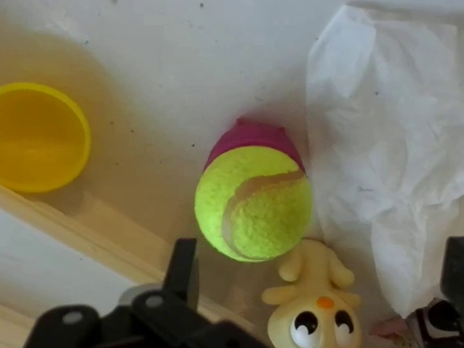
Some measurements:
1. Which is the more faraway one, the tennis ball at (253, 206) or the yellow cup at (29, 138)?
yellow cup
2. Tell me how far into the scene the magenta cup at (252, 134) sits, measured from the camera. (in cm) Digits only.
25.3
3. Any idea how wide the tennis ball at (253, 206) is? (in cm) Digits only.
6.0
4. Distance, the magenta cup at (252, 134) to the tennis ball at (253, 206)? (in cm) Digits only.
5.1
